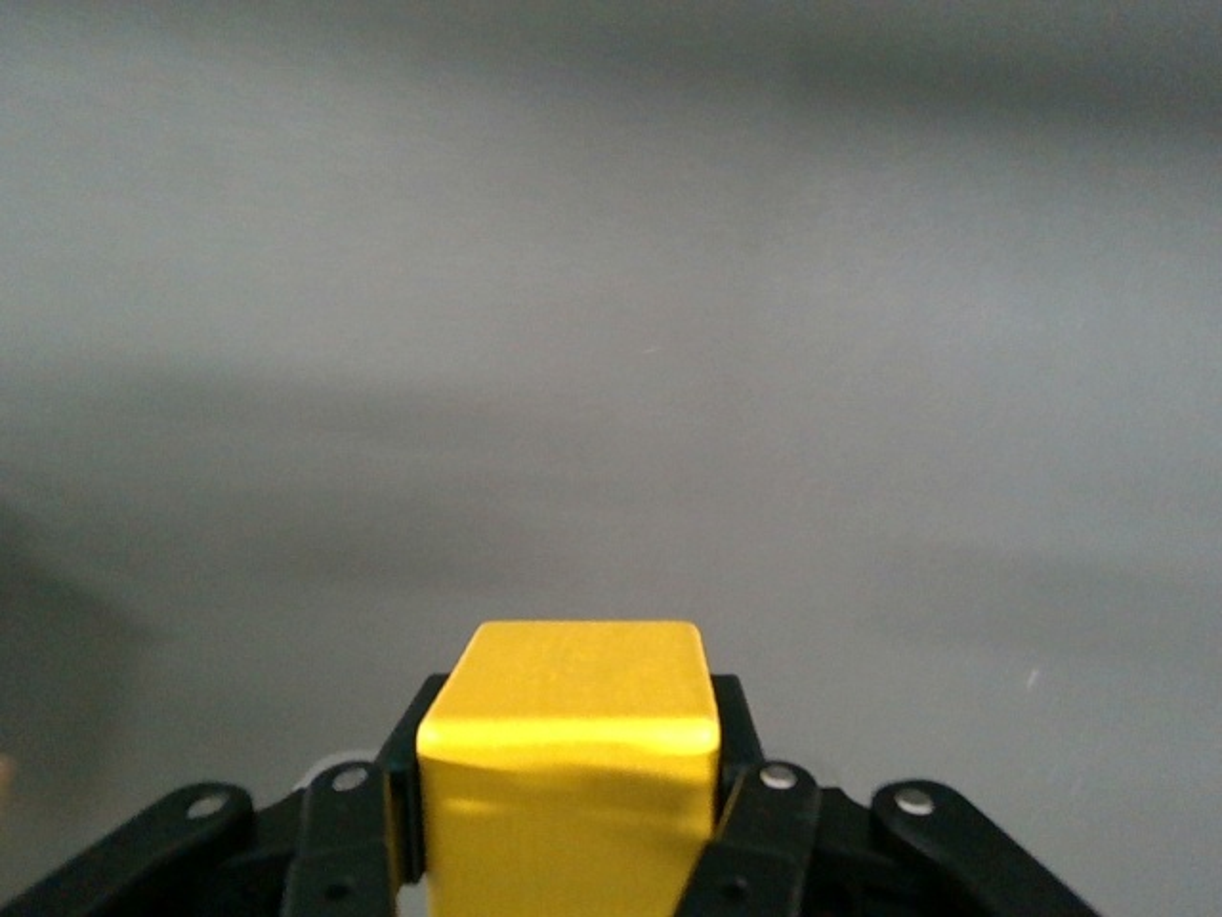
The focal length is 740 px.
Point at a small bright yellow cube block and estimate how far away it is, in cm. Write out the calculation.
Pixel: (569, 736)
Edge pixels: (421, 768), (716, 768)
Apparent size = 716 - 421 = 295 px
Actual size ≈ 4.8 cm
Depth = focal length · actual size / apparent size = 740 · 4.8 / 295 = 12.0 cm
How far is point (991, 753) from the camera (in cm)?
46.6
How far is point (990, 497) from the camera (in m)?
0.42
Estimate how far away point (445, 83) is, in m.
0.38
